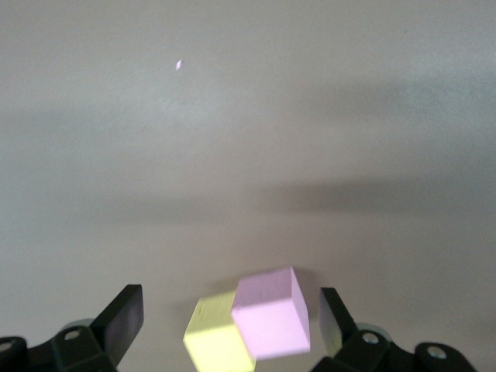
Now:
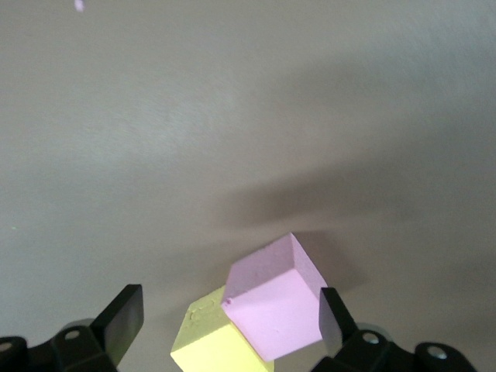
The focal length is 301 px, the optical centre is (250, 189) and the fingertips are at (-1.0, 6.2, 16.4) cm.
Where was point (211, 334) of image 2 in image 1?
[218, 329]
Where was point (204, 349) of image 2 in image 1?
[211, 339]
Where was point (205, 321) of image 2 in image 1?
[213, 317]
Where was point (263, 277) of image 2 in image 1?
[266, 297]
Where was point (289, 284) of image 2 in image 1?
[284, 308]
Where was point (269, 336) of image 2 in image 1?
[260, 341]
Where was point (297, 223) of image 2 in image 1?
[297, 259]
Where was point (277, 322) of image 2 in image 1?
[269, 333]
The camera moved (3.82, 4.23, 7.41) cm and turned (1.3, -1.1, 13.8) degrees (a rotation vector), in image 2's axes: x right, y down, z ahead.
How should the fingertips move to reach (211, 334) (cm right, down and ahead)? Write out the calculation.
In image 1: (218, 329)
Lens distortion: small
Without the rotation = (218, 329) rotated by (-1.3, 1.1, -13.8) degrees = (259, 340)
Shift in x = 259 − 211 = 48 px
Pixels from centre = 259 − 250 = 9 px
Depth = (focal length × move right − pixels from centre × move ahead) ÷ shift = (301 × 3.82 − 9 × 7.41) ÷ 48 = (1149.82 − 66.69) ÷ 48 = 1083.13 ÷ 48 = 22.6 cm
Right of the camera = (x − centre x) × depth ÷ focal length = (211 − 250) × 22.6 ÷ 301 = -2.9 cm
Down from the camera = (y − centre y) × depth ÷ focal length = (334 − 189) × 22.6 ÷ 301 = 10.9 cm
Offset = (right, down, depth) − fingertips = (-2.9, 10.9, 22.6) − (-1.0, 6.2, 16.4) = (-1.9, 4.7, 6.2) cm
Would the fingertips close on that exact spot? no
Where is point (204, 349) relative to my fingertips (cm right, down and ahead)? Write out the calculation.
In image 1: (211, 339)
Lens distortion: small
Without the rotation = (211, 339) rotated by (-1.3, 1.1, -13.8) degrees = (254, 352)
Shift in x = 254 − 204 = 50 px
Pixels from centre = 254 − 250 = 4 px
Depth = (focal length × move right − pixels from centre × move ahead) ÷ shift = (301 × 3.82 − 4 × 7.41) ÷ 50 = (1149.82 − 29.64) ÷ 50 = 1120.18 ÷ 50 = 22.4 cm
Right of the camera ≈ -3.4 cm
Down from the camera ≈ 12.1 cm
Offset = (right, down, depth) − fingertips = (-3.4, 12.1, 22.4) − (-1.0, 6.2, 16.4) = (-2.4, 5.9, 6.0) cm
Would the fingertips close on that exact spot? no
